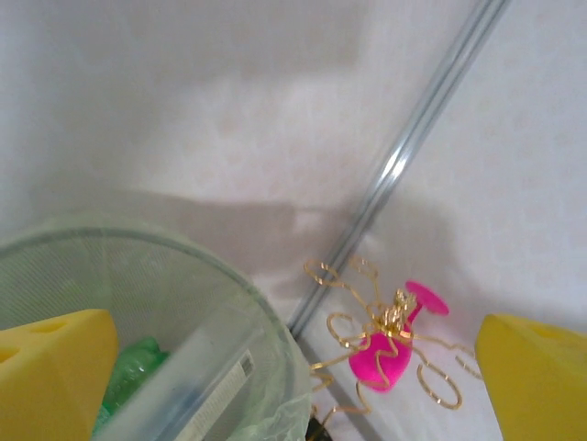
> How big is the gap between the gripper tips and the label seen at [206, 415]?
The fingertips are 23.9 centimeters from the label seen at [206, 415].
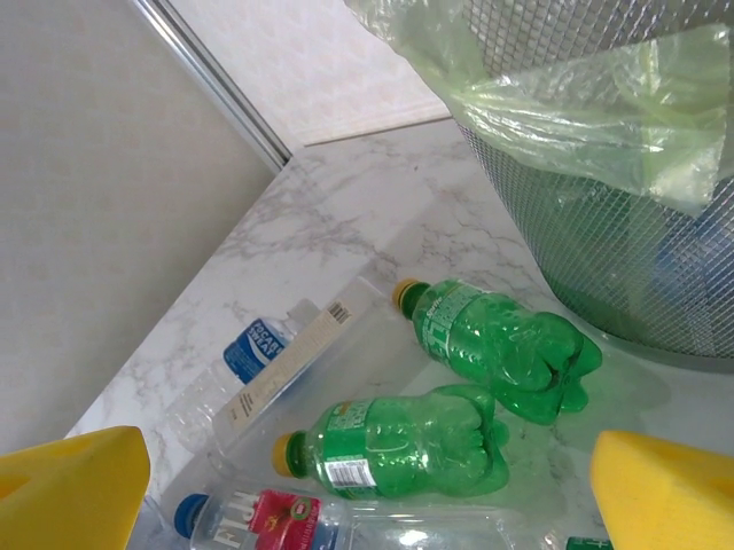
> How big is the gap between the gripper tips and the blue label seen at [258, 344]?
The fingertips are 30.6 centimeters from the blue label seen at [258, 344].
